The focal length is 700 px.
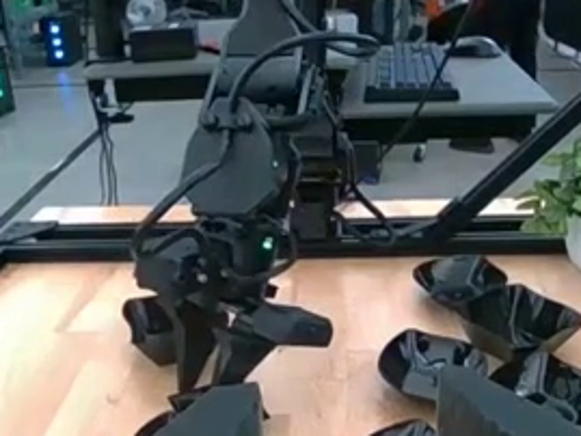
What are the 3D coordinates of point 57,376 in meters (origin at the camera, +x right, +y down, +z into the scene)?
(-0.205, 0.139, 0.600)

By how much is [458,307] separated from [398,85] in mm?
655

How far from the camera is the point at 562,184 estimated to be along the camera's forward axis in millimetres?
730

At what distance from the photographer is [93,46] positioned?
4.140ft

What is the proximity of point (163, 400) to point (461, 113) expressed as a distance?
799 mm

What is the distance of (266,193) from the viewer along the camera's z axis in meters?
0.443

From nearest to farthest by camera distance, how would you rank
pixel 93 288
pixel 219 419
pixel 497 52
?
pixel 219 419 < pixel 93 288 < pixel 497 52

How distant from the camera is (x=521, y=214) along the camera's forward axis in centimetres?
84.8

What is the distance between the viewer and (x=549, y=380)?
1.750ft

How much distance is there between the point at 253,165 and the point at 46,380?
296 millimetres

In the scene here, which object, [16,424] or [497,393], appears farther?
[16,424]

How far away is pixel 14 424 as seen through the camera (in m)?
0.540

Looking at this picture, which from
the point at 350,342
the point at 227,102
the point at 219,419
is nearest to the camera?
the point at 219,419

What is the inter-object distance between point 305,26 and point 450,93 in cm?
73.4

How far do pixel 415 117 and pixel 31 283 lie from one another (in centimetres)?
67.1

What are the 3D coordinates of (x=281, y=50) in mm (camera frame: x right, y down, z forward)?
(-7, -119, 512)

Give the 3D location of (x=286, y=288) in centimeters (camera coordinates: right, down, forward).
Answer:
(-0.5, 7.5, 74.1)

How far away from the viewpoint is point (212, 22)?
1437mm

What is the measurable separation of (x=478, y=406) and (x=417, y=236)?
2.365 ft

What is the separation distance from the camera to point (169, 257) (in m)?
0.473

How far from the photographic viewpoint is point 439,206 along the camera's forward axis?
35.64 inches

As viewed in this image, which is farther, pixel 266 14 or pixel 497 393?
pixel 266 14

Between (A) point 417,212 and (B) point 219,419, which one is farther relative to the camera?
(A) point 417,212
